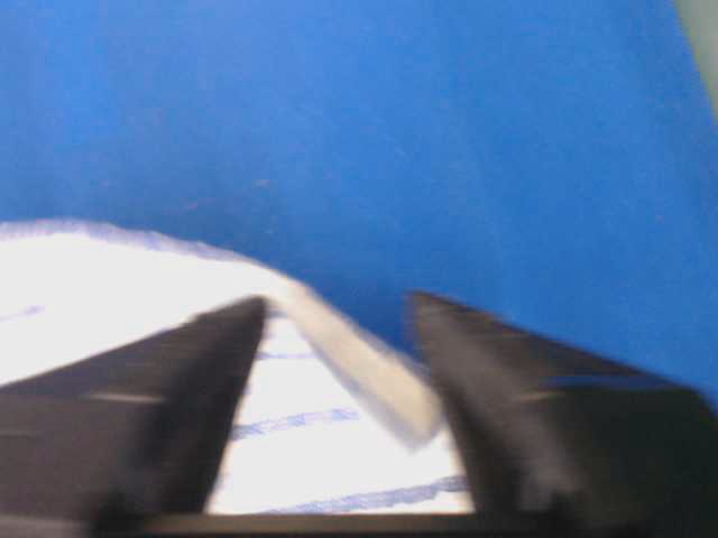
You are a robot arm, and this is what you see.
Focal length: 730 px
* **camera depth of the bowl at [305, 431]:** No bowl visible.
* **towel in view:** Yes.
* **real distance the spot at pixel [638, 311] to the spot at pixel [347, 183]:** 108mm.
